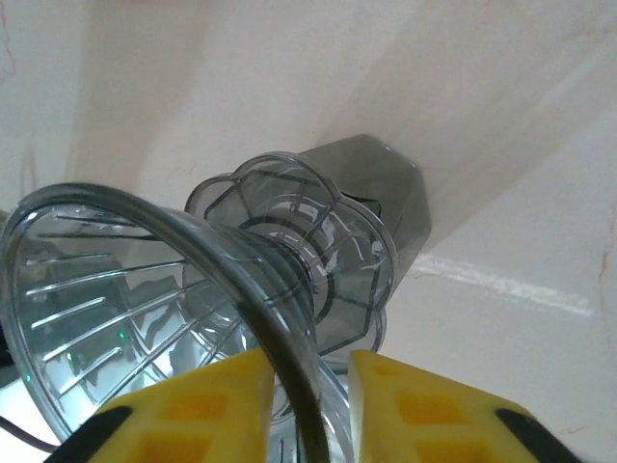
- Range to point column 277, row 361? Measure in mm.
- 66 millimeters or so.
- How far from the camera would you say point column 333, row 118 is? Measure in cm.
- About 22.5 centimeters.
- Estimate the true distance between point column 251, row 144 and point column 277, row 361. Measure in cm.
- roughly 20.8 centimeters
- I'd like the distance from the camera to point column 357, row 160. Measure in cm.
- The depth is 22.6 centimeters.
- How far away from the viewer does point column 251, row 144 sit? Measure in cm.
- About 25.5 centimeters.
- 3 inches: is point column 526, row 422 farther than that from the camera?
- No
